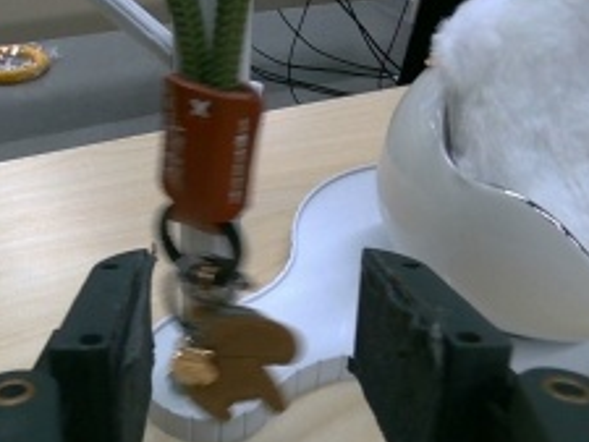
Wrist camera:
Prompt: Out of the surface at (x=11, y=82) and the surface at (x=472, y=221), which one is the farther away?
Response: surface at (x=11, y=82)

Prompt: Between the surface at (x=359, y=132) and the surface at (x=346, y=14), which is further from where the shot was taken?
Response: surface at (x=346, y=14)

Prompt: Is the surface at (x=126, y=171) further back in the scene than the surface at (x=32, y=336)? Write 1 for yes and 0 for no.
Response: 1

